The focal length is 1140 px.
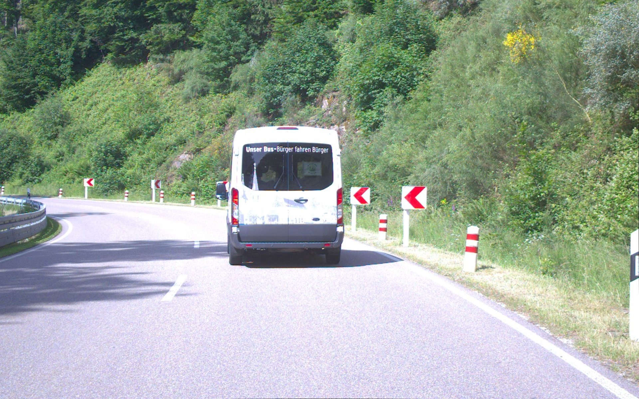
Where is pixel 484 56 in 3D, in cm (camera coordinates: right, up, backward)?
(706, 584, -4829)

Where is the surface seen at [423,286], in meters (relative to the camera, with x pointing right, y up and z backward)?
(1.53, -1.30, -16.43)

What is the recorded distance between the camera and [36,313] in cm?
1309

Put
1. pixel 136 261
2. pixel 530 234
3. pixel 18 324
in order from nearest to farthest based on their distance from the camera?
pixel 18 324
pixel 136 261
pixel 530 234

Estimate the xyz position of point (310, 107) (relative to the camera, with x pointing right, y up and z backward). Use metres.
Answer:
(-0.45, 5.47, -71.11)

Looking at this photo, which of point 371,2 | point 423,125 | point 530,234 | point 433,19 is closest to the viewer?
point 530,234

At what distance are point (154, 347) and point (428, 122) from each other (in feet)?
114

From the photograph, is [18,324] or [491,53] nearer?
[18,324]

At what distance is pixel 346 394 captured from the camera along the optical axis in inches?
324

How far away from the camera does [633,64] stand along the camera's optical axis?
22497 mm

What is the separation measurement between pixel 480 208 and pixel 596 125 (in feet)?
14.1

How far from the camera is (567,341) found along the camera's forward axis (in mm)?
11041

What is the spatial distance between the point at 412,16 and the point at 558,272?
45.3 metres

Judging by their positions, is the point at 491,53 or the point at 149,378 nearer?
the point at 149,378

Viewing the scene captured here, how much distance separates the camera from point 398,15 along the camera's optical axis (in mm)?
62877

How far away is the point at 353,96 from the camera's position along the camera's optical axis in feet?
218

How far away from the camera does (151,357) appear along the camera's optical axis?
388 inches

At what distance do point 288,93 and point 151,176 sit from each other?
13.2 meters

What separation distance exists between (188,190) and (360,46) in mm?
14344

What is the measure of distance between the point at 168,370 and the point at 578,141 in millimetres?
20750

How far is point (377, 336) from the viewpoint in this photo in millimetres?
11195

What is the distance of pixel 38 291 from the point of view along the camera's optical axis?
624 inches

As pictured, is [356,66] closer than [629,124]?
No
